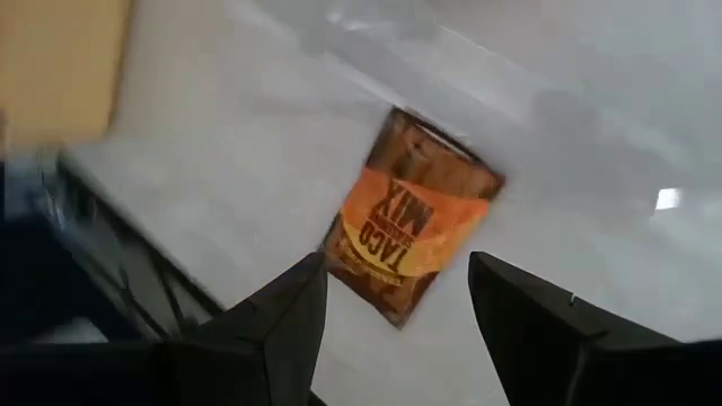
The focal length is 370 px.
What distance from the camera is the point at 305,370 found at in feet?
0.27

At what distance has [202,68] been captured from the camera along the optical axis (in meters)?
0.29

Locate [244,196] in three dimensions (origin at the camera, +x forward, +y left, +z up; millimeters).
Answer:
(298, 101, 5)

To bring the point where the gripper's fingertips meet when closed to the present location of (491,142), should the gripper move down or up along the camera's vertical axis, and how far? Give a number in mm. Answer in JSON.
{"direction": "up", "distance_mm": 52}

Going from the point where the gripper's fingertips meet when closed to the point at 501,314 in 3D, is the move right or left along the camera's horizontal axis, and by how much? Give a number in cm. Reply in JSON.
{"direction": "right", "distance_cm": 2.1}

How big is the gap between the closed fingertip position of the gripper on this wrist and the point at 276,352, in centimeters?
5.3

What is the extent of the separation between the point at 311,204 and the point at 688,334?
0.23 m

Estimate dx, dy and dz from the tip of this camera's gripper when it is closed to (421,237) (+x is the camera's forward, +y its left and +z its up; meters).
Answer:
(0.119, -0.023, -0.003)

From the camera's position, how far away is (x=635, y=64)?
0.17 m

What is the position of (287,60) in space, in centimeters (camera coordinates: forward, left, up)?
(25.3, 5.6, 9.9)

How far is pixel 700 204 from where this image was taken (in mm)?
169

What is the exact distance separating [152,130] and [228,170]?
3.79 inches

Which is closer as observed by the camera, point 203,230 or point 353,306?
point 353,306

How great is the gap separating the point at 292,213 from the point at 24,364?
24.5 centimetres

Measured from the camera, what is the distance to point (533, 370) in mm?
73

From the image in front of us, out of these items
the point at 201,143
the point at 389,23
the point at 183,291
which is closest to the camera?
the point at 389,23

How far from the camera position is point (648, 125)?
0.17m

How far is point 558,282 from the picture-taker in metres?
0.20

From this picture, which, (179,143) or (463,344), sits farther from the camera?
(179,143)

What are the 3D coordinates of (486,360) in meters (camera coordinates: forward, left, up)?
(0.232, -0.075, -0.100)

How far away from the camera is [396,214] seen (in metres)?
0.23

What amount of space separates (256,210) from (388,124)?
0.13 metres

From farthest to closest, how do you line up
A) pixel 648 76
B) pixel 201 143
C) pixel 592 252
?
1. pixel 201 143
2. pixel 592 252
3. pixel 648 76

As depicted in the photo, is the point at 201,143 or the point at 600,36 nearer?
the point at 600,36

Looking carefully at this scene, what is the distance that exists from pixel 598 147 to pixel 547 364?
0.15 meters

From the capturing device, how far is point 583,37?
17.5 centimetres

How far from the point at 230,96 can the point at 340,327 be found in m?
0.20
